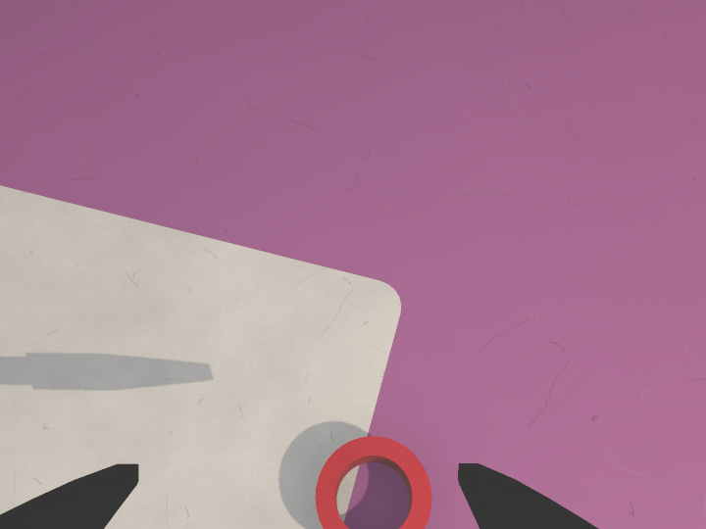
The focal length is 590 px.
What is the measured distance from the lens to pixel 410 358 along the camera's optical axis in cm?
29.1

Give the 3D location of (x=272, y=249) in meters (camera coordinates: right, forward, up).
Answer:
(-0.044, 0.320, 0.008)

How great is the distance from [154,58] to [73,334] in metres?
0.191

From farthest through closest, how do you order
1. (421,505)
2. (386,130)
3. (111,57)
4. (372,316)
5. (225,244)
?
(111,57)
(386,130)
(225,244)
(372,316)
(421,505)

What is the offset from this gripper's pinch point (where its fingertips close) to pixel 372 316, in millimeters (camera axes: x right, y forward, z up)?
(25, 136, 31)

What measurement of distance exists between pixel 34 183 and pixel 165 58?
0.116 m

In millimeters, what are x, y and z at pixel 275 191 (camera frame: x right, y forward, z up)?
(-44, 337, 42)

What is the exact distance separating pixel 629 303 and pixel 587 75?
0.510 feet

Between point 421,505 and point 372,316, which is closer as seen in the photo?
point 421,505

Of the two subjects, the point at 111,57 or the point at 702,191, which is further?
the point at 111,57

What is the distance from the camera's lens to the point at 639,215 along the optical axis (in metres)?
0.325

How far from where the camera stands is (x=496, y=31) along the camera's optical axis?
0.391 metres

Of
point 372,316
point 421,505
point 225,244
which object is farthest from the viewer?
point 225,244

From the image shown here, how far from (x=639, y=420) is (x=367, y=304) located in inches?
5.49

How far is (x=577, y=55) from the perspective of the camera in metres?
0.380

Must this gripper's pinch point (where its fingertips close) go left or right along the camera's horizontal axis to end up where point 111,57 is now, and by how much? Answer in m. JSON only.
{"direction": "left", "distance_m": 0.143}

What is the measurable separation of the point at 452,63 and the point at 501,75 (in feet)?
0.105

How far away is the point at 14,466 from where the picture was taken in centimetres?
27.0

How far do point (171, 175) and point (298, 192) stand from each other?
7.6 centimetres

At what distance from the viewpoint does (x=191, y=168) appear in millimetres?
345

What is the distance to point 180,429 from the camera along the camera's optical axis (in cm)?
27.6

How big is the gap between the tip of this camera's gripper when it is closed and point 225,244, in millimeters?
180

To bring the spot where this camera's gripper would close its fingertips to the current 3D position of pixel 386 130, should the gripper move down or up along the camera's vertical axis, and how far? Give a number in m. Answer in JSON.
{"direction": "up", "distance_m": 0.138}

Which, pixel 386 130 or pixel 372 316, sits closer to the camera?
pixel 372 316

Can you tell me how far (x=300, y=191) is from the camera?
1.104ft

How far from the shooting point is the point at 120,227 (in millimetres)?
327

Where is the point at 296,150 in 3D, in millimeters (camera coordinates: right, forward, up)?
(-33, 350, 68)
